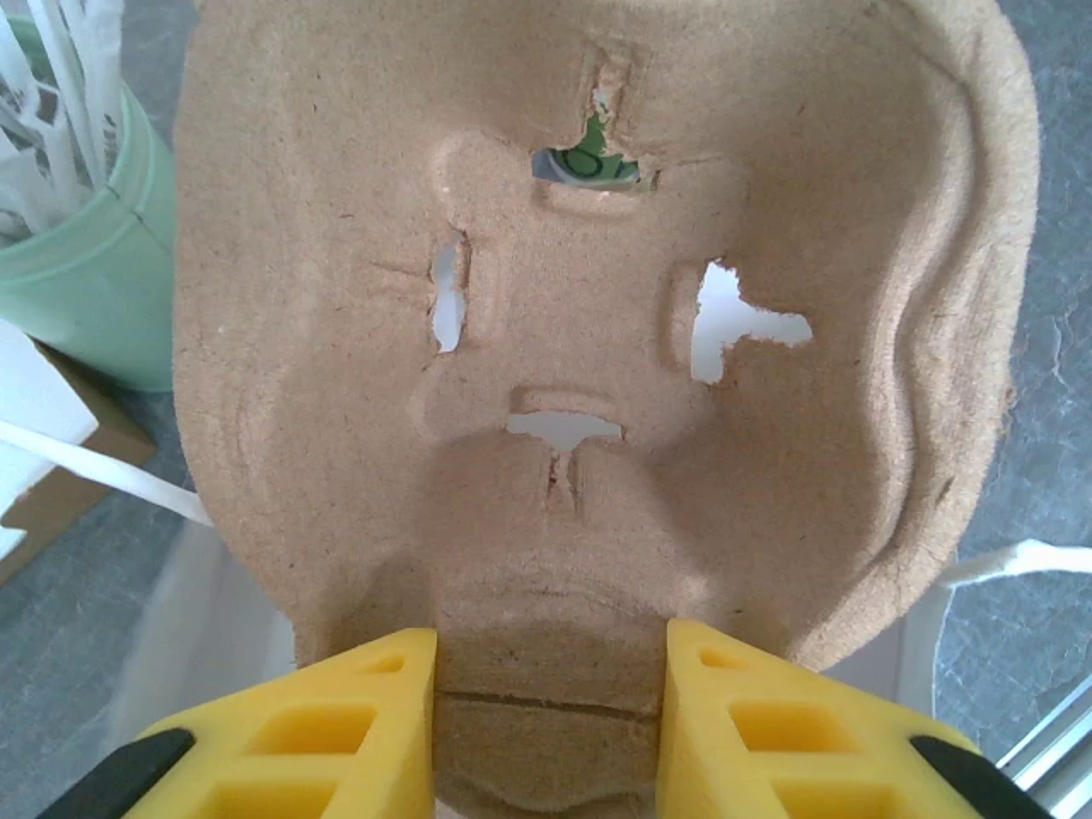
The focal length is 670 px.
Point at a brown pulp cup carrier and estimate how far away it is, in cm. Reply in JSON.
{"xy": [598, 342], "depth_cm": 11.4}
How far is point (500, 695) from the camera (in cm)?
8.5
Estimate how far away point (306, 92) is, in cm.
8.4
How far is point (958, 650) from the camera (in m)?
0.379
